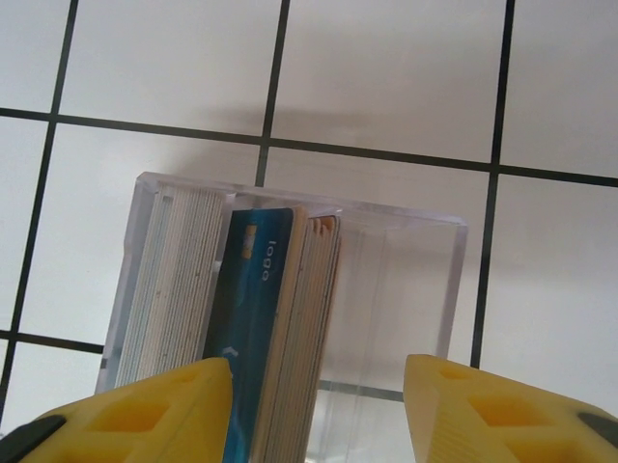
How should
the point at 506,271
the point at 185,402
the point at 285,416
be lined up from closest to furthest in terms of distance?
the point at 185,402
the point at 285,416
the point at 506,271

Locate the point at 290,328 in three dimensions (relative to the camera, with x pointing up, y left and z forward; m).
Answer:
(-0.025, 0.005, 0.102)

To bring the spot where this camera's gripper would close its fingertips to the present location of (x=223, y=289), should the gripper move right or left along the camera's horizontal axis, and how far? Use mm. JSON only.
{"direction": "left", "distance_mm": 26}

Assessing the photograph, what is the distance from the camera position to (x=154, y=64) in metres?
0.173

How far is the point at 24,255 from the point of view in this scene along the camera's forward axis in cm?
17.0

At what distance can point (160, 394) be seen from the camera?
72mm

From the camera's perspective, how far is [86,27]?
176 millimetres

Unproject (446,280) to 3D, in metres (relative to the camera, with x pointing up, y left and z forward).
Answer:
(-0.019, -0.058, 0.160)

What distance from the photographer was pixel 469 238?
0.528 ft

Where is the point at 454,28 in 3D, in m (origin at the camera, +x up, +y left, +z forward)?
(0.092, -0.065, 0.168)

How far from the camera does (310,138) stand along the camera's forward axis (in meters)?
0.167

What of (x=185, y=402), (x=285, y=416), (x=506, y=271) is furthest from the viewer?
(x=506, y=271)

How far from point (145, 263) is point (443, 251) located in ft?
0.381

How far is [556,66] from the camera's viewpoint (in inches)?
6.47

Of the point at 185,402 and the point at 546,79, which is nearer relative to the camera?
the point at 185,402

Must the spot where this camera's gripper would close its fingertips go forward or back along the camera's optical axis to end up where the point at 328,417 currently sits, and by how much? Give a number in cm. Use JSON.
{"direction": "forward", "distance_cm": 6.5}

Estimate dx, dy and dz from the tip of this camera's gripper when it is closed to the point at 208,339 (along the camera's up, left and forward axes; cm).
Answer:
(0.6, 3.0, 1.2)

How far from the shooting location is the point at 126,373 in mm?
105

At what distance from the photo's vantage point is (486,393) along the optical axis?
70mm

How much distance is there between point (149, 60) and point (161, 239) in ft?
0.358

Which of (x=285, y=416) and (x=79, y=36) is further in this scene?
(x=79, y=36)

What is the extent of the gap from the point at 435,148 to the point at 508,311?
0.075 meters

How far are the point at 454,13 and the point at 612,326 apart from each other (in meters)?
0.150

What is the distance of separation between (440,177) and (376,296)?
5.8 centimetres

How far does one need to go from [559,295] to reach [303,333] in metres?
0.119

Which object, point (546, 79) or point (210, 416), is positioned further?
point (546, 79)

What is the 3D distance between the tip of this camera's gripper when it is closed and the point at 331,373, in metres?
0.071
